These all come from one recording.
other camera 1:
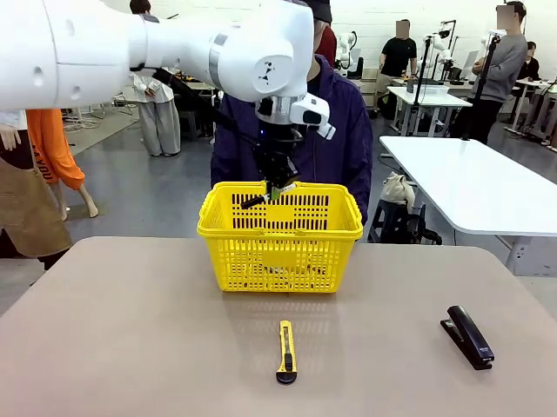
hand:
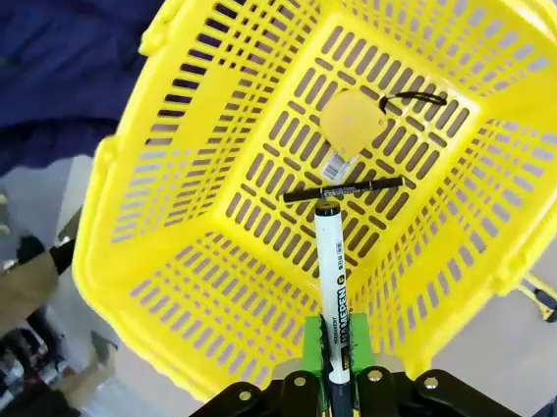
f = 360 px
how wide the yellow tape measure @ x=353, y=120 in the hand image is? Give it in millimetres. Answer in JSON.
{"value_mm": 59}

